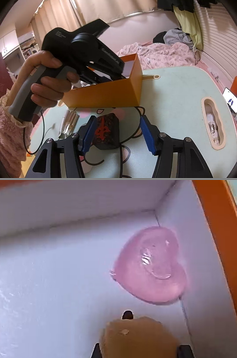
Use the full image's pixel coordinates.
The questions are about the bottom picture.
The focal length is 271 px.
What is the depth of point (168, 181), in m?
0.124
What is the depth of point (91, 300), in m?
0.141
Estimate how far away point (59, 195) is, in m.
0.114
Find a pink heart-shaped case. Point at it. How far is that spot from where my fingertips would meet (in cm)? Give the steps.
Where the fingertips would meet: pixel (140, 355), depth ≈ 13.1 cm
Pink heart-shaped case: pixel (152, 263), depth ≈ 14.0 cm
Forward = object depth - fingertip depth = 14.0 - 13.1 = 0.9 cm
Right of the fingertips ≈ 0.6 cm
Down from the fingertips ≈ -4.6 cm
Distance = √(forward² + right² + down²) = √(0.9² + 0.6² + (-4.6)²) = 4.7 cm
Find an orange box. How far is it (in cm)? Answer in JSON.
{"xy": [222, 228], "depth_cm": 10.3}
